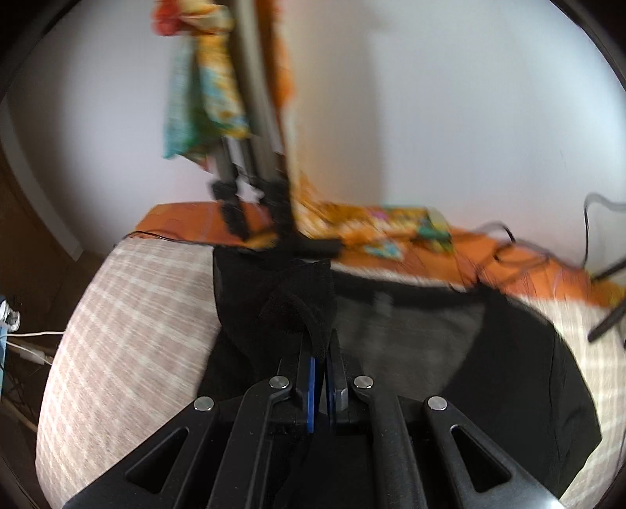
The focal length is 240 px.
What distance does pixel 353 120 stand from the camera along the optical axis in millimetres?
163

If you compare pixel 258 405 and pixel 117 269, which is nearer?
pixel 258 405

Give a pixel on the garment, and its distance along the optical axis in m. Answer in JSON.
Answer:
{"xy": [489, 372], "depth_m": 0.118}

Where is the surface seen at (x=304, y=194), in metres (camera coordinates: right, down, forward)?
(-0.008, -0.073, 0.219)

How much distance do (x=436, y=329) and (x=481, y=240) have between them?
123 mm

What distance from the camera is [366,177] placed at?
0.674 feet

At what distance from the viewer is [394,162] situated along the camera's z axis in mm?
183

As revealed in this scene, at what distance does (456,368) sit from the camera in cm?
12.9

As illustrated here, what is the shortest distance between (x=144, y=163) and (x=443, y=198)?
0.393m

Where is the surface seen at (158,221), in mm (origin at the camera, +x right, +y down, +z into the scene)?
(-234, -76, 303)

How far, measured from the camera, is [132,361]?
164 millimetres

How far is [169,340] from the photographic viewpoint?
0.176 meters

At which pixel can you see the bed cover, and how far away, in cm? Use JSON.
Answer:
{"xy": [129, 337], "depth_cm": 18.2}

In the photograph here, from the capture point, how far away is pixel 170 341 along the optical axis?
175 mm

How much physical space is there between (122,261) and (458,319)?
1.296ft

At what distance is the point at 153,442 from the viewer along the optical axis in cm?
4.2

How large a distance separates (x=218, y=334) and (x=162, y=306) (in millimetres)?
77

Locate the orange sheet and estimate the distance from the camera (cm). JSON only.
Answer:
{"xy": [391, 251], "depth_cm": 20.6}

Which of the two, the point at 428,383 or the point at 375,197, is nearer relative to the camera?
the point at 428,383

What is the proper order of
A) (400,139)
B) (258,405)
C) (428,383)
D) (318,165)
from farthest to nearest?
(318,165) → (400,139) → (428,383) → (258,405)

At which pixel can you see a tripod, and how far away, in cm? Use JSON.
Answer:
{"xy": [254, 165], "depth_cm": 16.1}
